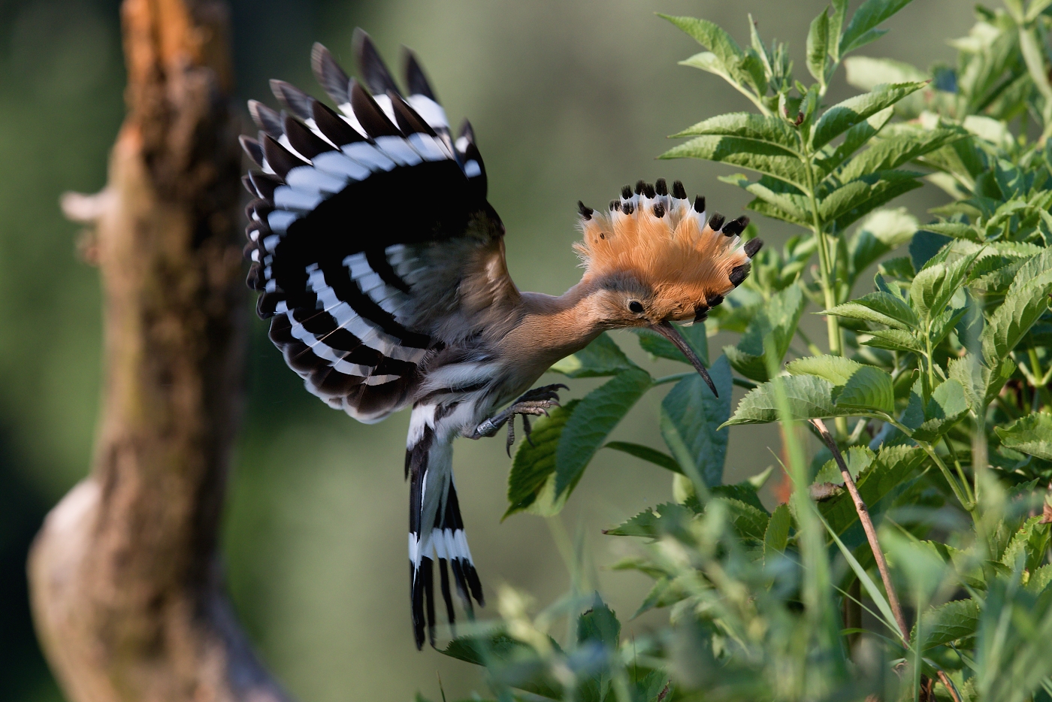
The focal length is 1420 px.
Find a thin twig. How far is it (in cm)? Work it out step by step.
Location: (866, 526)
Edges: (820, 419), (908, 644)
Apparent size = √((908 - 820)² + (644 - 419)²) = 242 px
True size ≈ 9.8 cm
Distance = focal length · true size / apparent size = 1420 · 9.8 / 242 = 57.5 cm
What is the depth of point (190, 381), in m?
0.483
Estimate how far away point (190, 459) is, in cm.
48.6
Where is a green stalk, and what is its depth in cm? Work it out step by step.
Location: (825, 281)
Edges: (808, 150), (846, 435)
Apparent size = √((846 - 808)² + (435 - 150)²) = 288 px
True size ≈ 13.4 cm
Distance = focal length · true size / apparent size = 1420 · 13.4 / 288 = 66.1 cm
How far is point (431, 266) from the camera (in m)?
0.762
